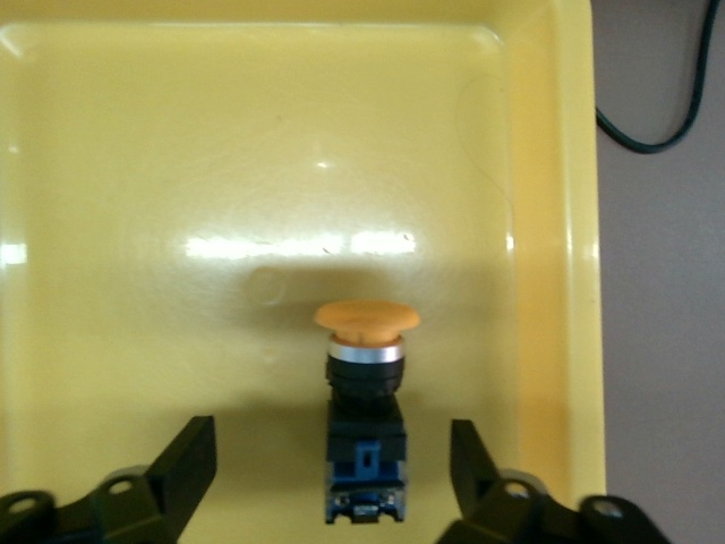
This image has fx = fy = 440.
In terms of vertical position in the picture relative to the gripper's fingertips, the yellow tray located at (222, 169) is further up.
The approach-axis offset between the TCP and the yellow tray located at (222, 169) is 3.4 cm.
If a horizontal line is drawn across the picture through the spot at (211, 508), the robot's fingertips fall above it.
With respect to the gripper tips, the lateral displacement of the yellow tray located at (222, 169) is 5.0 cm left.
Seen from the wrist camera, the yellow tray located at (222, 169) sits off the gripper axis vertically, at 10.1 cm up.
